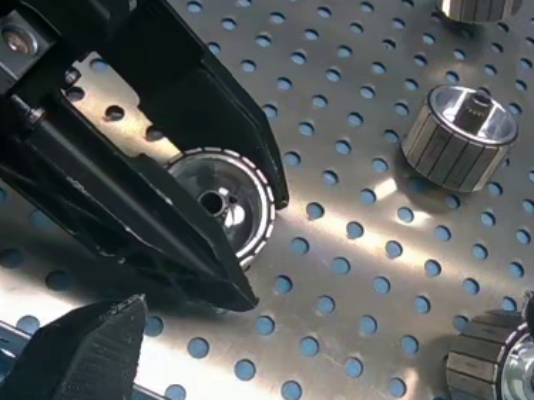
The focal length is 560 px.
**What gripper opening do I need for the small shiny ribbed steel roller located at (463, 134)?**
3.5 centimetres

